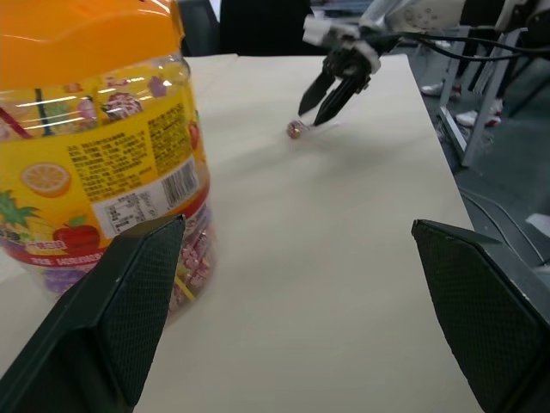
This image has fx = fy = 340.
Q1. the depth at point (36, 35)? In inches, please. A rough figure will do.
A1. 5 in

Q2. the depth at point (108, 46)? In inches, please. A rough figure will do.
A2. 5 in

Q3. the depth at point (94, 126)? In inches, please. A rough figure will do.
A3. 6 in

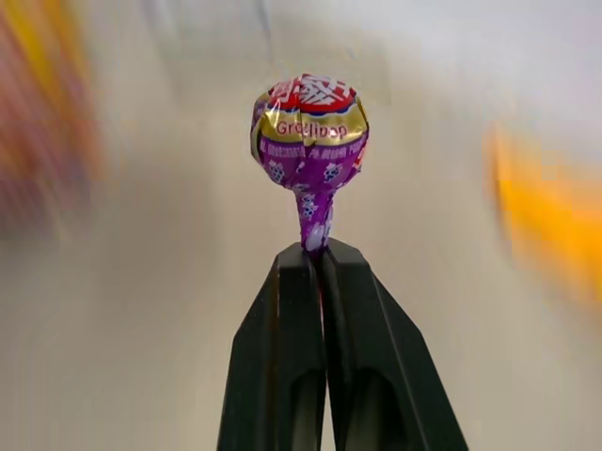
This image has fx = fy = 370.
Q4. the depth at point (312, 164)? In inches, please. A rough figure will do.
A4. 3 in

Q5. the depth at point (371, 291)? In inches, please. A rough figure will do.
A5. 3 in

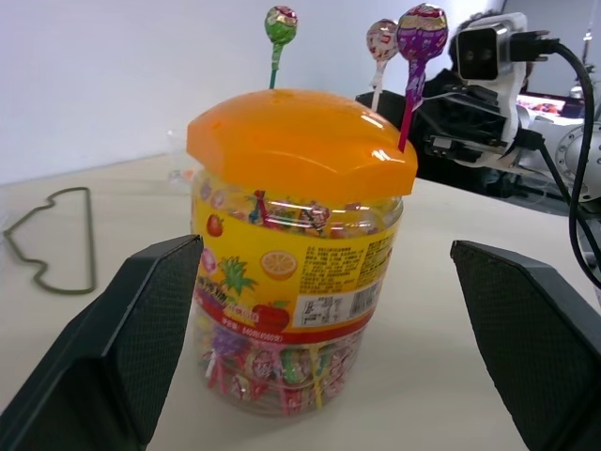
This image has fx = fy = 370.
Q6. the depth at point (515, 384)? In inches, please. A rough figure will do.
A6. 3 in

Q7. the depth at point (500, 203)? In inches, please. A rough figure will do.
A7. 30 in

